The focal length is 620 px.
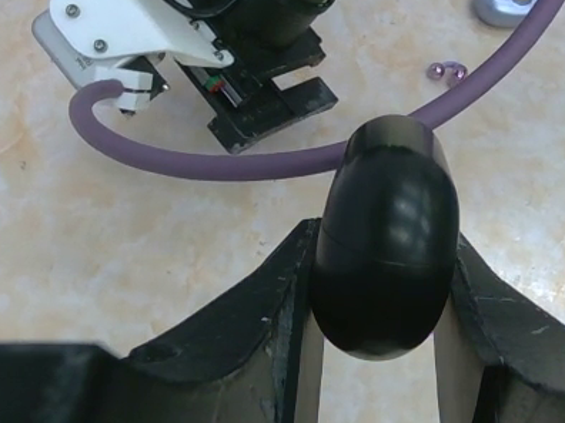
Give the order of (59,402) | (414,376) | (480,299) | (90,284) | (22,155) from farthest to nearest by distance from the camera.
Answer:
(22,155) → (90,284) → (414,376) → (480,299) → (59,402)

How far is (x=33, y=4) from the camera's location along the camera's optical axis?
1.646 ft

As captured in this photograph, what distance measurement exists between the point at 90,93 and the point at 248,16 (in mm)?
90

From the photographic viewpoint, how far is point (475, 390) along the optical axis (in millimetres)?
70

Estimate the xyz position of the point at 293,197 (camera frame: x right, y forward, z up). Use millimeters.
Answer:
(9, 428, 10)

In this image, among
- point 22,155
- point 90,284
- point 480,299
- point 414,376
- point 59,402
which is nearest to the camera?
point 59,402

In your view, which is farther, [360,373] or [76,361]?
[360,373]

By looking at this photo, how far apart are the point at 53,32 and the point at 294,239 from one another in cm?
19.7

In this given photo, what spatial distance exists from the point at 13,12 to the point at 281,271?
470 millimetres

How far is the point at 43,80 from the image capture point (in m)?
0.474

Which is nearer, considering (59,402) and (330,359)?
(59,402)

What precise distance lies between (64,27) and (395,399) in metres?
0.270

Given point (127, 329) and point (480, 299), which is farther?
point (127, 329)

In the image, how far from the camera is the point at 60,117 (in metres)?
0.461

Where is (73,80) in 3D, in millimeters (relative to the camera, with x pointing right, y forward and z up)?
(-89, 277, 57)

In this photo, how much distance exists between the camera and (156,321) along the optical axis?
401 mm

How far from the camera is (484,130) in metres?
0.441

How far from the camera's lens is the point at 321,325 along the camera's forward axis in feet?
0.375

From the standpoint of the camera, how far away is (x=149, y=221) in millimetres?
427

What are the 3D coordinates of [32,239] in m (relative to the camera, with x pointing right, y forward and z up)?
(-0.158, 0.426, -0.017)

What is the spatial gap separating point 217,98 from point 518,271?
228 millimetres

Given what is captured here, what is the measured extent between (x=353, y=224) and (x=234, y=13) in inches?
9.36

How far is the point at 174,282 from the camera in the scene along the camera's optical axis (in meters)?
0.410
